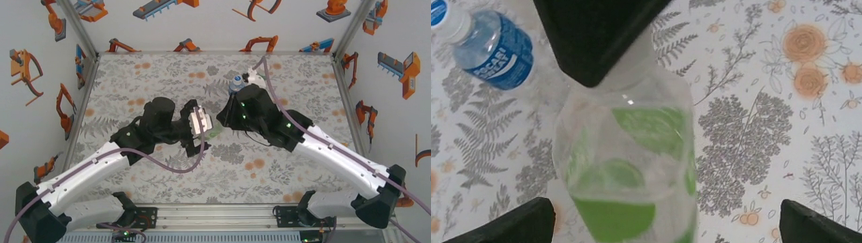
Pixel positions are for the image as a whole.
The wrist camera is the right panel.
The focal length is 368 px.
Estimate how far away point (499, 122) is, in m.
0.46
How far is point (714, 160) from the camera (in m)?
0.36
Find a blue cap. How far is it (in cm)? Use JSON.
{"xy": [436, 12], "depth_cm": 29.7}
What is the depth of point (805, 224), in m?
0.12
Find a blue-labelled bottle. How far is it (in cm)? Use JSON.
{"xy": [492, 47], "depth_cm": 32.4}
